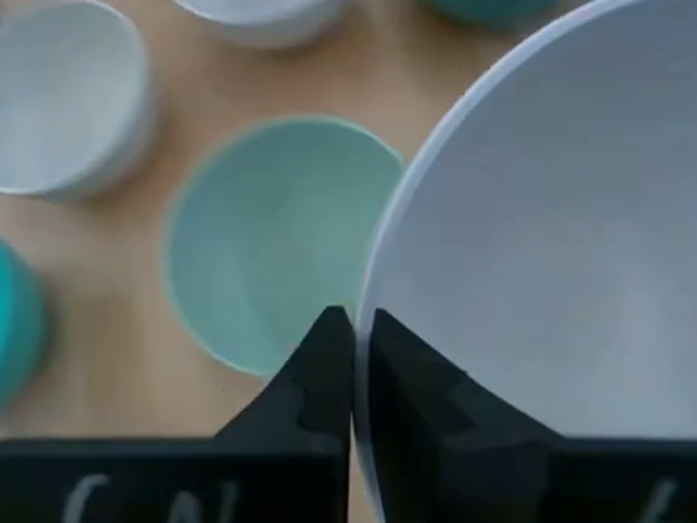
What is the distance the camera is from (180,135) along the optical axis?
0.382 metres

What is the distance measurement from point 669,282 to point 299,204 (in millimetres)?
223

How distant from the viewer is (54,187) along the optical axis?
11.89 inches

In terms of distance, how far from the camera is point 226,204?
307 mm

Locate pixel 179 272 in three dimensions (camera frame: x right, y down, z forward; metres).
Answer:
(-0.096, 0.006, 0.282)

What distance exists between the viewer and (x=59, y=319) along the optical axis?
14.06 inches

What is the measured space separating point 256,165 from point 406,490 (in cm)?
25.5

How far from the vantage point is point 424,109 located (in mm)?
363

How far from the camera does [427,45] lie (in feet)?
1.230

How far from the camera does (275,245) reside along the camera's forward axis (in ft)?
1.069

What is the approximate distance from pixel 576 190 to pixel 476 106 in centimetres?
4.1

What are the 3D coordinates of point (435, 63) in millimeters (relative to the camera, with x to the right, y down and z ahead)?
(62, -143, 370)

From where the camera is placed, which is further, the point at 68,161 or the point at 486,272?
the point at 68,161

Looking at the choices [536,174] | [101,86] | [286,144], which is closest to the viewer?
[536,174]

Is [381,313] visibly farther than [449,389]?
Yes

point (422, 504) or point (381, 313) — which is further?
point (381, 313)

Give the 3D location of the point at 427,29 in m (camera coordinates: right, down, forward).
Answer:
(0.058, -0.173, 0.378)

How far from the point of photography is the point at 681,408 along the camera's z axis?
0.142 m

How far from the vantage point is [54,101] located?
37.2 centimetres

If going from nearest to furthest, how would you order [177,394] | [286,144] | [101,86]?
[286,144], [177,394], [101,86]

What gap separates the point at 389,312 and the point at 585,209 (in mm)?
60

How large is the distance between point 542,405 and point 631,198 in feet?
0.189

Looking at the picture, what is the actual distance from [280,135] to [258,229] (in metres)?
0.064
